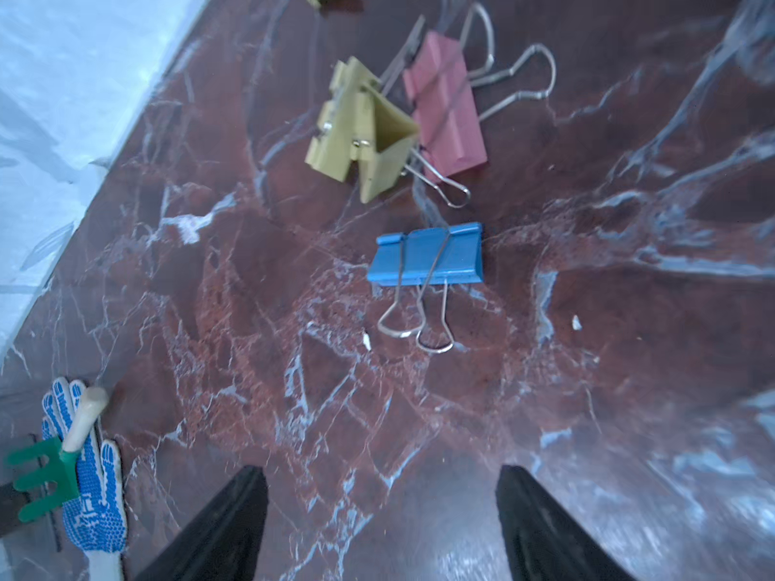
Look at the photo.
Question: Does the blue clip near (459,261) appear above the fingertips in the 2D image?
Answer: yes

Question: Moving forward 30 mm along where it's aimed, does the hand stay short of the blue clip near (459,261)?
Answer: yes

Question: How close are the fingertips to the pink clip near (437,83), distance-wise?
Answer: 139 mm

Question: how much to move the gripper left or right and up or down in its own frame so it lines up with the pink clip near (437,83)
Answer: right 22 mm; up 100 mm

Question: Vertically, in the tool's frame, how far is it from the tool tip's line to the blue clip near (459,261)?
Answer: up 36 mm

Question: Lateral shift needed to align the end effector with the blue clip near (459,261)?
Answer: right 33 mm

